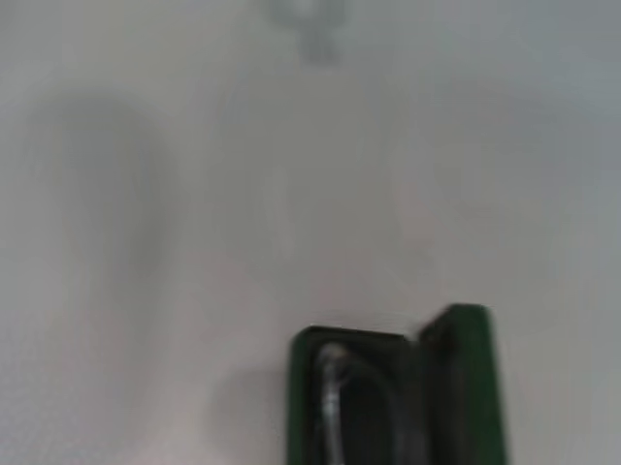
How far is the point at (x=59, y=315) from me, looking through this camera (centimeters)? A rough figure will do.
about 26 centimeters
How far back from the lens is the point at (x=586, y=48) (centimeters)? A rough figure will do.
about 48 centimeters
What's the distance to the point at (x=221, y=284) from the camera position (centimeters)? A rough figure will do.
about 29 centimeters
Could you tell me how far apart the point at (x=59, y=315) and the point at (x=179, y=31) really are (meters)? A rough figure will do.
about 0.17 meters
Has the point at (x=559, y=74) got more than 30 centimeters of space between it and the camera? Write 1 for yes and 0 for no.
1
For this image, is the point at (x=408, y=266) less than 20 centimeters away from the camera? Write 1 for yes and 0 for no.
0
